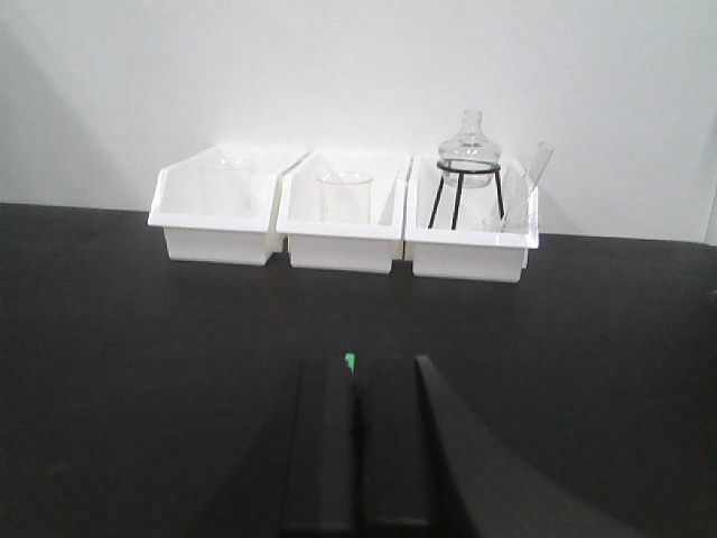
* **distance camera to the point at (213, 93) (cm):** 85.6
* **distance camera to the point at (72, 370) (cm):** 47.7
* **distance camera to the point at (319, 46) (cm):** 81.3
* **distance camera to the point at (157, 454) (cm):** 38.1
